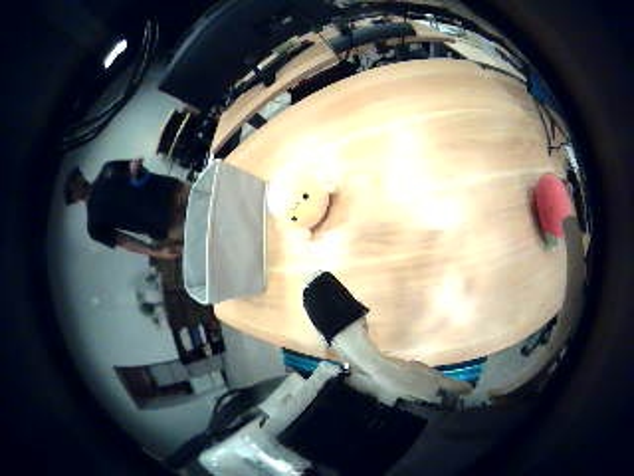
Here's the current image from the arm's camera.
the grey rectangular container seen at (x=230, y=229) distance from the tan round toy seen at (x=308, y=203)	195 mm
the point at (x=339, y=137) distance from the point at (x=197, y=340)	2856 mm
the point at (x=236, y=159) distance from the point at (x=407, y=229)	692 mm
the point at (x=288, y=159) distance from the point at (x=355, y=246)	306 mm
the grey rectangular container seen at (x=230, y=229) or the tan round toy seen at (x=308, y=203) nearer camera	the tan round toy
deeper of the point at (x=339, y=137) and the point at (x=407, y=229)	the point at (x=339, y=137)
